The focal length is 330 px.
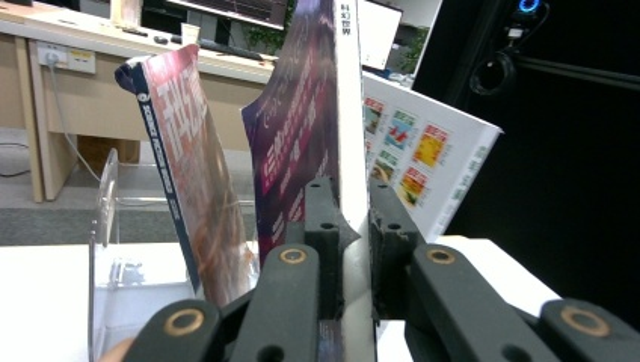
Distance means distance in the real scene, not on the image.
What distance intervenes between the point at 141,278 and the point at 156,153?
0.26m

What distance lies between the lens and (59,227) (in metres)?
1.30

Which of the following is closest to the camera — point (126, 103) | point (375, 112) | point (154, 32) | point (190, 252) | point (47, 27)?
point (190, 252)

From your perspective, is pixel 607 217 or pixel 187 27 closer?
pixel 607 217

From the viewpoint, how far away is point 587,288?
39.05 inches

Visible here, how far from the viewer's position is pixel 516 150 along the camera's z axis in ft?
4.03

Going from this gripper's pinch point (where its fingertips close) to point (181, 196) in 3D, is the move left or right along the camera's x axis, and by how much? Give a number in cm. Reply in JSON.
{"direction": "left", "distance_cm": 8.6}

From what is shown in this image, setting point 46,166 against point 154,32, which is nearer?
point 46,166

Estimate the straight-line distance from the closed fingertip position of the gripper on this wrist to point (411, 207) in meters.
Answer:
0.17

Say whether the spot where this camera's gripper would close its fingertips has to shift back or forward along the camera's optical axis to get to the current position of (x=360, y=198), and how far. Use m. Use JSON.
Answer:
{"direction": "back", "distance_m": 0.024}

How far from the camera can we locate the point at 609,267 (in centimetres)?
95.2

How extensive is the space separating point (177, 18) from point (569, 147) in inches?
136.54

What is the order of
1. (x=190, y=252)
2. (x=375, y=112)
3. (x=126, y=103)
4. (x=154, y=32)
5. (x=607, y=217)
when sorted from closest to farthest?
(x=190, y=252) < (x=375, y=112) < (x=607, y=217) < (x=126, y=103) < (x=154, y=32)

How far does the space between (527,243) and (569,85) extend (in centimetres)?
55.7

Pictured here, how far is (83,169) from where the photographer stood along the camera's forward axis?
5.556 ft

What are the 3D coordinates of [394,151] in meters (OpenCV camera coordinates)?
(0.064, -0.026, 0.279)

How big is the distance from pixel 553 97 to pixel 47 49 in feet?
5.88

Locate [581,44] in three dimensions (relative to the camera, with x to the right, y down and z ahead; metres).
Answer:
(0.852, -0.446, 1.053)

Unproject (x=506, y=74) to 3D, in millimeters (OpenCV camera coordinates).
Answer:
(704, -403, 1223)

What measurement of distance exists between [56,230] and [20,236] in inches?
4.14

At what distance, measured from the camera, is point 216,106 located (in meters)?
1.48

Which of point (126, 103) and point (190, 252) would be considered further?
point (126, 103)

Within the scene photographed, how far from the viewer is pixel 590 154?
1.01 metres

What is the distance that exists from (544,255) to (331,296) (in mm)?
1305

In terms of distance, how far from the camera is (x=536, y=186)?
115.7 cm

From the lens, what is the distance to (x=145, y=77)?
14.7 centimetres

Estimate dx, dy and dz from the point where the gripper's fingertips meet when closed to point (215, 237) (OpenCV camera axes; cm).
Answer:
(-8.6, 3.4, 12.8)
